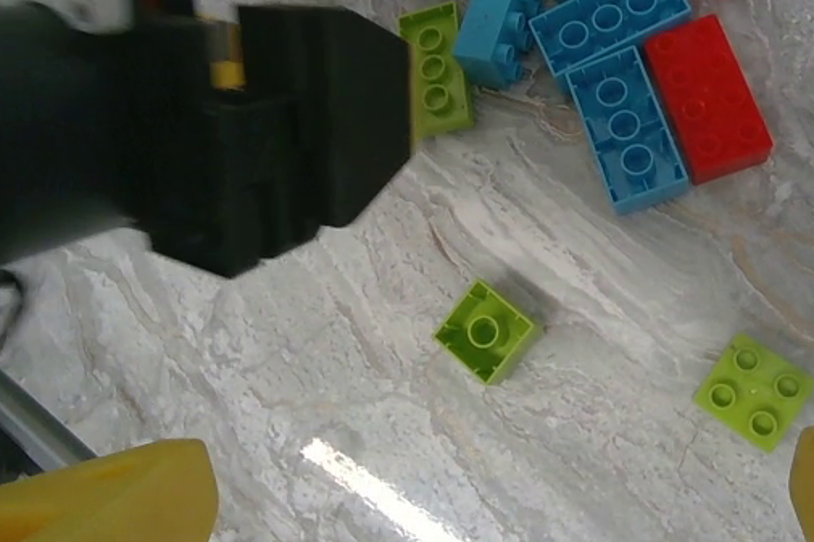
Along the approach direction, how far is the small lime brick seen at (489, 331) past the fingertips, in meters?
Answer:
0.152
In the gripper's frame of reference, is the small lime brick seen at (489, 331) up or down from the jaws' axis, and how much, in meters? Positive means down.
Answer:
0.082
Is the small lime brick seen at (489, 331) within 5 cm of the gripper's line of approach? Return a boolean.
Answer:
False
